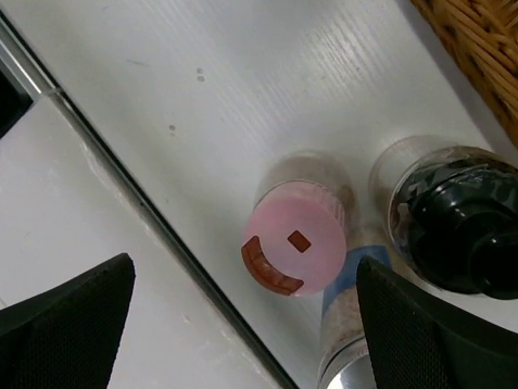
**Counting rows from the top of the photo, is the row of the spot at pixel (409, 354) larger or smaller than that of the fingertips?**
larger

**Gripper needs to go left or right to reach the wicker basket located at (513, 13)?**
right

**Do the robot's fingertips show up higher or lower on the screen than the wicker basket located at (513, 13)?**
lower

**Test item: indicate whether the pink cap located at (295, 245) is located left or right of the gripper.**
right

